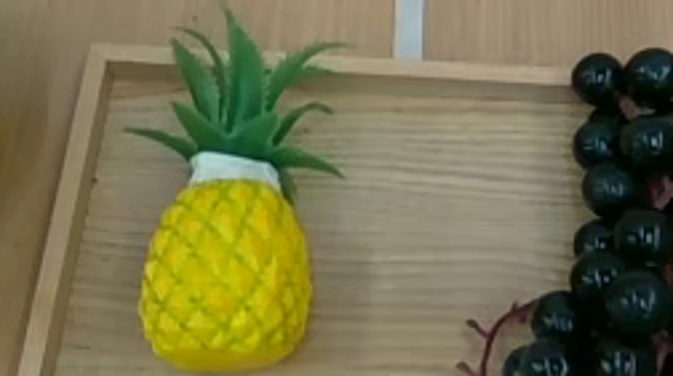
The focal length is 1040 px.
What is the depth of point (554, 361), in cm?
33.1
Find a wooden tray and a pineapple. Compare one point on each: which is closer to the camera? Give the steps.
Wooden tray: at (455, 209), depth: about 40.1 cm
Pineapple: at (225, 308), depth: about 32.9 cm
Depths: 32.9 < 40.1
Closer to the camera: pineapple
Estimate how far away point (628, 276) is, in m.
0.325
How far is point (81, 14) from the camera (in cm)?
46.3
